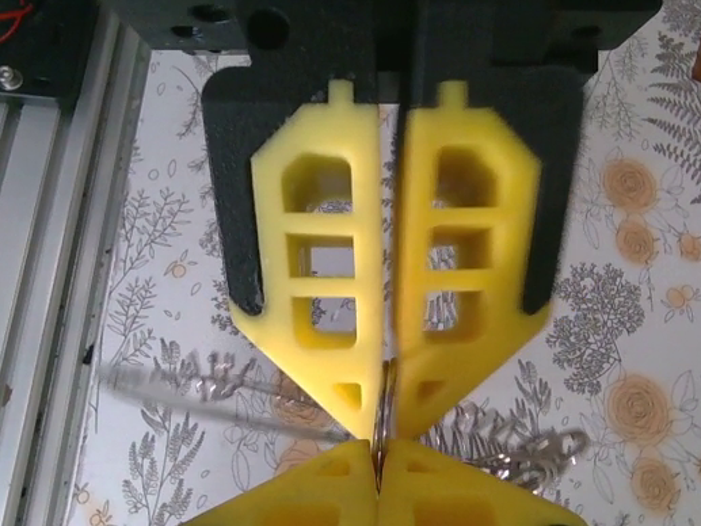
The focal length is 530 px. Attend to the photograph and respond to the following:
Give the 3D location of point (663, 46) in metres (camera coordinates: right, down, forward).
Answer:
(0.236, -0.163, 0.387)

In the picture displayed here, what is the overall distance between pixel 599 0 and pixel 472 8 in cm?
3.3

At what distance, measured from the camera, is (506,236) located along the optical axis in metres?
0.085

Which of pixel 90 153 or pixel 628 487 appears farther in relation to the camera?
pixel 90 153

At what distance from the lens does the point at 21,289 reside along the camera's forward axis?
0.960ft

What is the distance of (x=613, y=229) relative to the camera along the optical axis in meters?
0.337

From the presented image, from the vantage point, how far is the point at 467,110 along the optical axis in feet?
0.259

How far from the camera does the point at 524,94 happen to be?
7.8 cm

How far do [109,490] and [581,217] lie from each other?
0.314 metres

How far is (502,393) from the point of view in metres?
0.299

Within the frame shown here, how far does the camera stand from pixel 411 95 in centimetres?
8.2

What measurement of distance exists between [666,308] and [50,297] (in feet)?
1.197

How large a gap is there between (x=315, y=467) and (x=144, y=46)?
34.4 cm

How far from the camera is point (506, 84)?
7.8cm

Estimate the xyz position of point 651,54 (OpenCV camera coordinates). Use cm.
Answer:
(22.5, -15.5, 38.4)

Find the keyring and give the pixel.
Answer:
(529,454)
